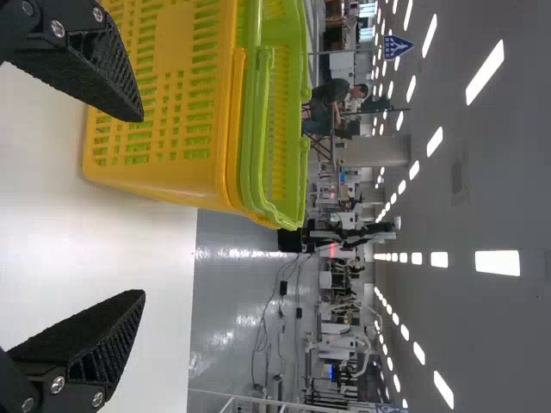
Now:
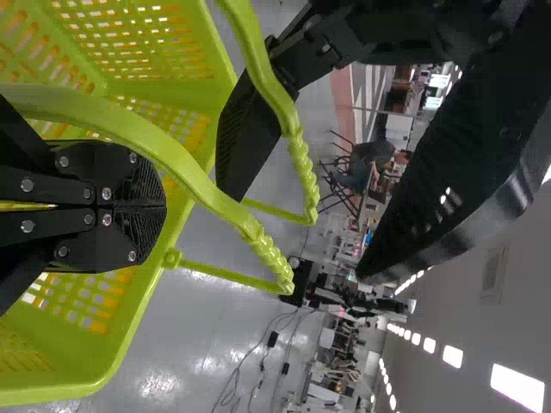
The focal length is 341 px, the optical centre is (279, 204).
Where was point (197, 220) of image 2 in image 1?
hidden
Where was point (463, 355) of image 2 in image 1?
[448, 255]
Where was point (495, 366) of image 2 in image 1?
[476, 253]
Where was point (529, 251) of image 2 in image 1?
[485, 148]
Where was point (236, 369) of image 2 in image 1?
[261, 319]
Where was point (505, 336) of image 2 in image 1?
[480, 226]
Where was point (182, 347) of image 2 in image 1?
[216, 306]
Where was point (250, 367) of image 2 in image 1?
[272, 316]
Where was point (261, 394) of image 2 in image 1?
[285, 338]
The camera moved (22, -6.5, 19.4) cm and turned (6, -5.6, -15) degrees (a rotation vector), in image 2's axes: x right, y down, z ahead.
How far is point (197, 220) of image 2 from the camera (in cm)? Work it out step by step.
Same point in image 1: hidden, so can't triangulate
Estimated depth ≈ 212.5 cm
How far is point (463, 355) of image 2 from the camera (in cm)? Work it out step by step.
Same point in image 1: (448, 255)
Lens distortion: small
With the camera's turn undone = (448, 255) rotated by (-6, 5.6, 15) degrees = (471, 346)
Disparity in y = 346 − 355 = -9 px, too small to triangulate
Estimated depth ≈ 507.4 cm
